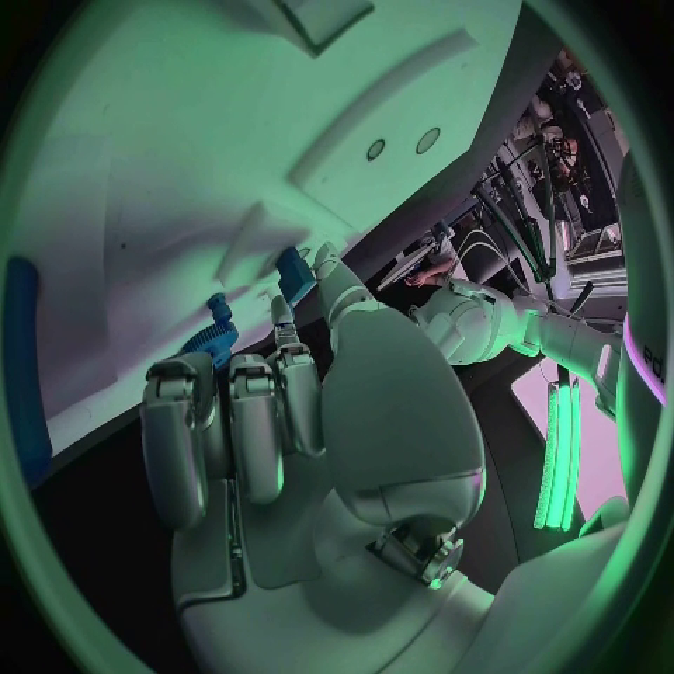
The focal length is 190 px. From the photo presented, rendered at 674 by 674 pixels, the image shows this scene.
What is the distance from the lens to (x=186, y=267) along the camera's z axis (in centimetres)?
7.5

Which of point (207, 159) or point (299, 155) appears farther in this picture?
point (299, 155)

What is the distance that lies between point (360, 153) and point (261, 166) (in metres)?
0.049

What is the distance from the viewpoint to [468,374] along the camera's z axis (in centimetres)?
252.6

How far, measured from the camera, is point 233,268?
9.6 centimetres

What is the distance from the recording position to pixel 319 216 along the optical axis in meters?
0.117

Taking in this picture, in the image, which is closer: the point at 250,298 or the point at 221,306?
the point at 221,306

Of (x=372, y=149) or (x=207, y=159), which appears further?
(x=372, y=149)

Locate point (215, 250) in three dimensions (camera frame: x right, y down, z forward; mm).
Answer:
(-59, -35, 83)

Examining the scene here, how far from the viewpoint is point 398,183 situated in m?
0.129

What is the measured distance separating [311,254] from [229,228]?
0.077m

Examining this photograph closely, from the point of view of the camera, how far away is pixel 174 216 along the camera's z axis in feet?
0.164

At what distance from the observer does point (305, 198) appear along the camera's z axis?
94mm

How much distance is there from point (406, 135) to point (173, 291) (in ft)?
0.475

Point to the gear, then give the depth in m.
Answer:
[208, 341], 0.140 m

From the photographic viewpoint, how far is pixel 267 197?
0.078 meters

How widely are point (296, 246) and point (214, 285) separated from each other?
59mm

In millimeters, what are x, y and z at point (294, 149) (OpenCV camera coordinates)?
(-16, -62, 63)
